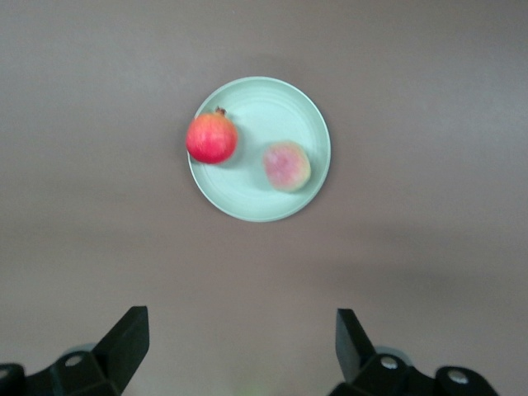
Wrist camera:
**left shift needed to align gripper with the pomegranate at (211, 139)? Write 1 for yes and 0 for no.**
1

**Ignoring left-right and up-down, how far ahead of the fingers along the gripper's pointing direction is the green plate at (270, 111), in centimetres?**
37.5

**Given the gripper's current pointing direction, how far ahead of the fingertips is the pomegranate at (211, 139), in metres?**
0.316

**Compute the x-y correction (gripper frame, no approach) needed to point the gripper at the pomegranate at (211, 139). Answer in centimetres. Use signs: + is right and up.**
(-6.5, 11.0)

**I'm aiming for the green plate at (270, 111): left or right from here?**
right

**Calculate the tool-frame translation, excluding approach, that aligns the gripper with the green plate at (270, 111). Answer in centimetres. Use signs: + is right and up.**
(2.1, 15.9)

